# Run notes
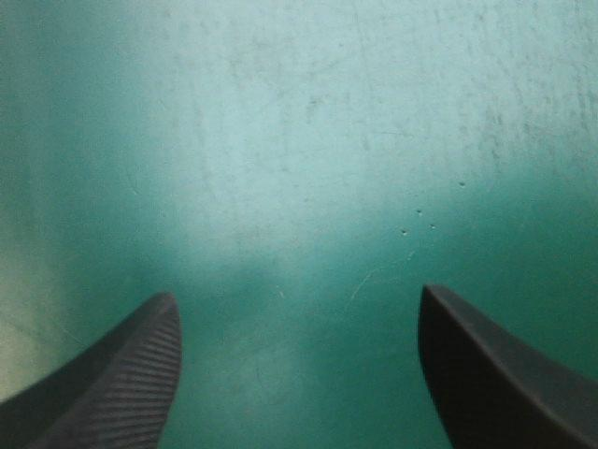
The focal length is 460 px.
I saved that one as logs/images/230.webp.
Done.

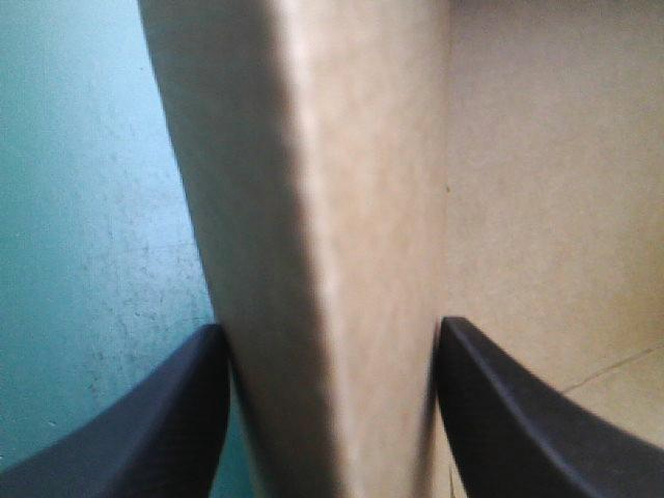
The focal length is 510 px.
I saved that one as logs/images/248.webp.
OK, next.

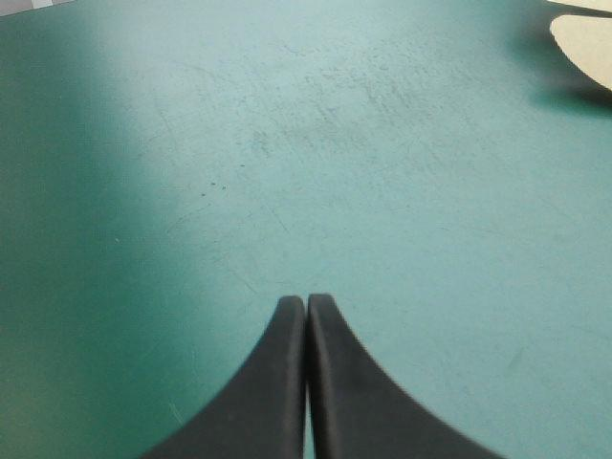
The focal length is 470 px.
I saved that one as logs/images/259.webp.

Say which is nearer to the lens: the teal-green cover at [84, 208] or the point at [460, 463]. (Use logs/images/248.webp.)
the point at [460, 463]
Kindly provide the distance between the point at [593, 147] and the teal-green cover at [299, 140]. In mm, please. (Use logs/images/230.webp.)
approximately 185 mm
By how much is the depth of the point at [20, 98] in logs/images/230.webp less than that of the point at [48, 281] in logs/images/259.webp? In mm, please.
117 mm
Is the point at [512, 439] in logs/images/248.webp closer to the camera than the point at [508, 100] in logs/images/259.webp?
yes
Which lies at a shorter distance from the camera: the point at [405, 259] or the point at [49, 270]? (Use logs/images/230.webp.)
the point at [49, 270]
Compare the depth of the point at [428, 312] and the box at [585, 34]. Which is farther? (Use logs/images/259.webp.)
the box at [585, 34]
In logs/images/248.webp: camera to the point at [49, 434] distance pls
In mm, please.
approximately 302 mm
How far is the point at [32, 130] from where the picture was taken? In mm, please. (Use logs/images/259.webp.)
approximately 433 mm
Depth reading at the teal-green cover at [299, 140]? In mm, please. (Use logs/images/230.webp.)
approximately 229 mm
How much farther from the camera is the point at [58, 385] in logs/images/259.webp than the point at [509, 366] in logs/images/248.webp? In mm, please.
173 mm
